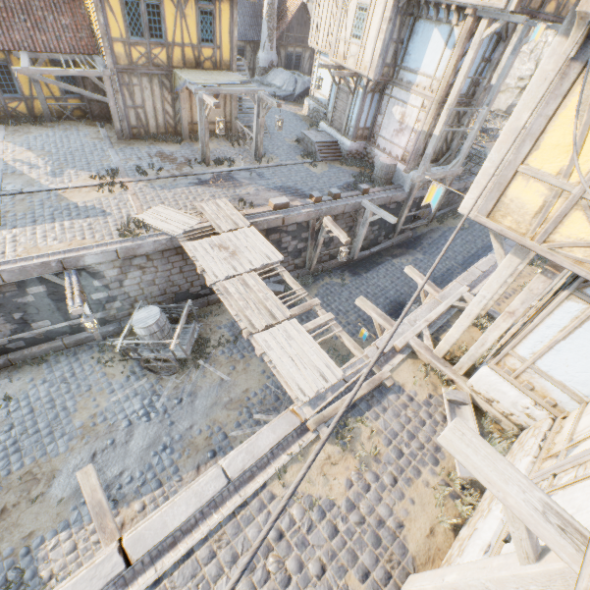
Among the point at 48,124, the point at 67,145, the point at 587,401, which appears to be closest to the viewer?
the point at 587,401

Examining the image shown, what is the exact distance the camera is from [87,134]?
593 inches

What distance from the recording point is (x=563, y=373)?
20.2 feet

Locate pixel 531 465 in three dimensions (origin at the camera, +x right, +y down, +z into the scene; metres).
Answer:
(4.24, 3.05, 5.76)

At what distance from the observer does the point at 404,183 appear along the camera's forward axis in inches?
612

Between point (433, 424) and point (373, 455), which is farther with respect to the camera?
point (433, 424)

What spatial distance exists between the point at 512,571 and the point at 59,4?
75.9 feet

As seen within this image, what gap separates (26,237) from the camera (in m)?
9.43

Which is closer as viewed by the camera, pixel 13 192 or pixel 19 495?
pixel 19 495

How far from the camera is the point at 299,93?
2454 centimetres

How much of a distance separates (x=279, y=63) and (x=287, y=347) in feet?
92.7

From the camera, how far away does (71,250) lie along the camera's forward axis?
30.3ft

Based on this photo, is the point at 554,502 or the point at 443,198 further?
the point at 443,198

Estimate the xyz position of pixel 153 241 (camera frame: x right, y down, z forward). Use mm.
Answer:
(-4590, -1730, 10096)

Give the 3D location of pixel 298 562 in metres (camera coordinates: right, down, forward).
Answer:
(0.06, 4.26, 5.13)

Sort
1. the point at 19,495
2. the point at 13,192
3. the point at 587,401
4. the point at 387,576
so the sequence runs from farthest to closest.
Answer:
the point at 13,192, the point at 19,495, the point at 587,401, the point at 387,576

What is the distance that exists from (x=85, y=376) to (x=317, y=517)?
8.49 metres

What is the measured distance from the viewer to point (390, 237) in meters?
17.1

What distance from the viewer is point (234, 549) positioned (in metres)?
5.11

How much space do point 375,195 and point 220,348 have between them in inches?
388

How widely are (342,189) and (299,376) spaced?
10.4 metres

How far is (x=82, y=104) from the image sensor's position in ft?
51.3

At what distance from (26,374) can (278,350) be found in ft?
27.6
